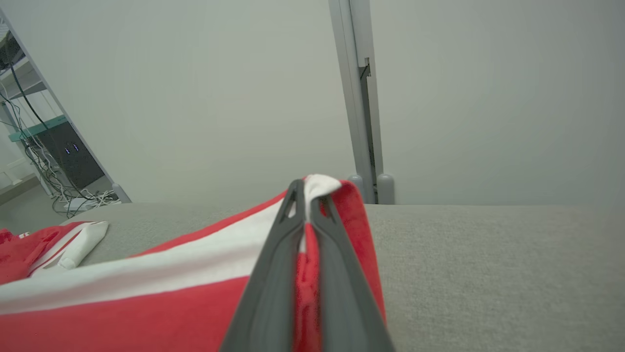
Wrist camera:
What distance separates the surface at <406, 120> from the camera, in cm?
Maybe 48.1 centimeters.
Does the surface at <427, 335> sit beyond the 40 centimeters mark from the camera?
No
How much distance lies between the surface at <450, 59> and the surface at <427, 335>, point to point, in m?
Just about 0.422 meters.
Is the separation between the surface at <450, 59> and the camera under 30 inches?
Yes
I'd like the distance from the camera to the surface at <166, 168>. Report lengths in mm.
About 801 millimeters.
